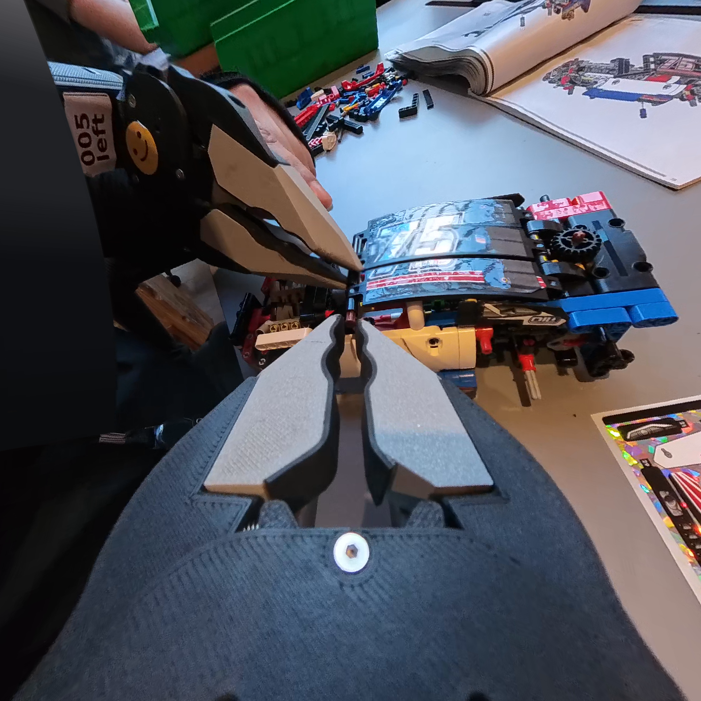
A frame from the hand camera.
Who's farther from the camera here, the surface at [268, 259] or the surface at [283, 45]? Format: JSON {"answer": "surface at [283, 45]"}
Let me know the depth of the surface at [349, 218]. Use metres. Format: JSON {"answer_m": 0.304}
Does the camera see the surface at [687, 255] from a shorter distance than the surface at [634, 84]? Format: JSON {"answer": true}
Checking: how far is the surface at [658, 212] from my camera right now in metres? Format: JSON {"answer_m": 0.204}
